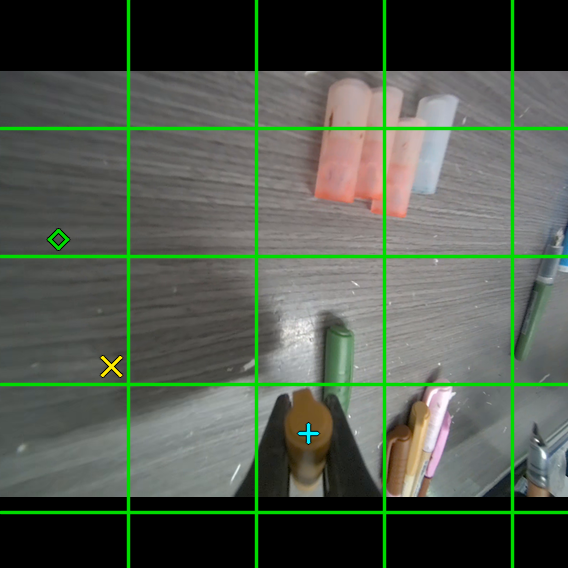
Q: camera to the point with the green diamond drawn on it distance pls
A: 71 mm
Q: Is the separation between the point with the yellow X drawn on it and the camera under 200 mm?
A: yes
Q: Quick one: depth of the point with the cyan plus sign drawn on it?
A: 64 mm
